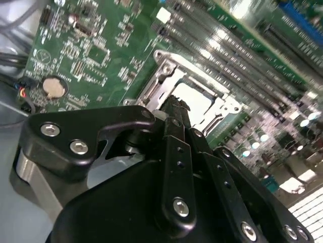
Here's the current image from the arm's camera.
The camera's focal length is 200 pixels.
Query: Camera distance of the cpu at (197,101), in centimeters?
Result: about 19.0 centimeters
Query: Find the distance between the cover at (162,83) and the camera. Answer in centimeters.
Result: about 18.3 centimeters
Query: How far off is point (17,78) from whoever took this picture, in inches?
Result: about 8.0 inches
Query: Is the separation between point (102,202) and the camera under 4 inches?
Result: yep
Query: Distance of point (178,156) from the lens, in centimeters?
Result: about 8.7 centimeters
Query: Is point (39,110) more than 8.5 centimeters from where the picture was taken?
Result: yep
